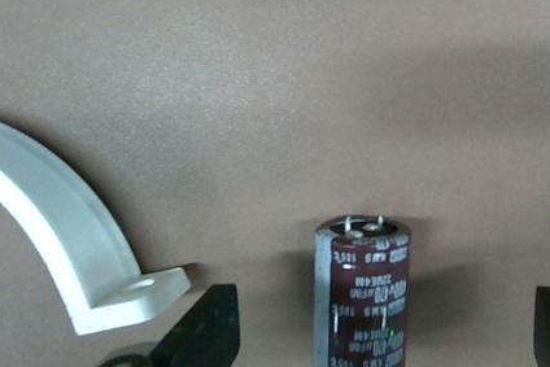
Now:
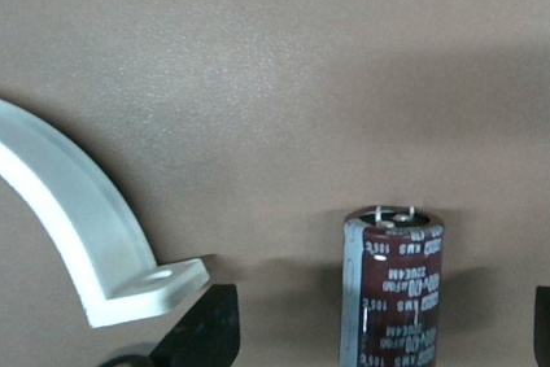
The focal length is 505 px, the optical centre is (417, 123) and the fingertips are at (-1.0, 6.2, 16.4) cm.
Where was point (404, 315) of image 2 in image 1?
[371, 320]
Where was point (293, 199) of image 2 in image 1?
[270, 209]
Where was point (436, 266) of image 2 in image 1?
[402, 273]
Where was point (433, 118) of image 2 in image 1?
[422, 120]
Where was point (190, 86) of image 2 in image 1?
[170, 103]
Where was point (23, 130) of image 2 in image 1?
[11, 147]
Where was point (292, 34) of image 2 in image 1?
[266, 52]
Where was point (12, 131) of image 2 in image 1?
[0, 148]
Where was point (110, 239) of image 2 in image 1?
[95, 250]
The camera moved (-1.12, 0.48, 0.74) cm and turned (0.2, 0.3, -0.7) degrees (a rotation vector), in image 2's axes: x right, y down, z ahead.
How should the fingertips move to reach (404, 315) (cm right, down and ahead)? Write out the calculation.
In image 1: (371, 320)
Lens distortion: small
Corrected for the turn = (371, 320) rotated by (-0.2, -0.3, 0.7) degrees = (366, 322)
Shift in x = 366 − 404 = -38 px
Pixels from centre = 366 − 417 = -51 px
Depth = (focal length × move right − pixels from centre × move ahead) ÷ shift = (505 × (-1.12) − (-51) × 0.74) ÷ (-38) = (-565.6 − (-37.74)) ÷ (-38) = -527.86 ÷ (-38) = 13.9 cm
Right of the camera = (x − centre x) × depth ÷ focal length = (404 − 417) × 13.9 ÷ 505 = -0.4 cm
Down from the camera = (y − centre y) × depth ÷ focal length = (315 − 123) × 13.9 ÷ 505 = 5.3 cm
Offset = (right, down, depth) − fingertips = (-0.4, 5.3, 13.9) − (-1.0, 6.2, 16.4) = (0.6, -0.9, -2.5) cm
Between the fingers? maybe
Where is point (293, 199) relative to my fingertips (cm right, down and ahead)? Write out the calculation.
In image 1: (270, 209)
Lens distortion: small
Corrected for the turn = (270, 209) rotated by (-0.2, -0.3, 0.7) degrees = (266, 209)
Shift in x = 266 − 293 = -27 px
Pixels from centre = 266 − 417 = -151 px
Depth = (focal length × move right − pixels from centre × move ahead) ÷ shift = (505 × (-1.12) − (-151) × 0.74) ÷ (-27) = (-565.6 − (-111.74)) ÷ (-27) = -453.86 ÷ (-27) = 16.8 cm
Right of the camera = (x − centre x) × depth ÷ focal length = (293 − 417) × 16.8 ÷ 505 = -4.1 cm
Down from the camera = (y − centre y) × depth ÷ focal length = (199 − 123) × 16.8 ÷ 505 = 2.5 cm
Offset = (right, down, depth) − fingertips = (-4.1, 2.5, 16.8) − (-1.0, 6.2, 16.4) = (-3.1, -3.7, 0.4) cm
Between the fingers? no
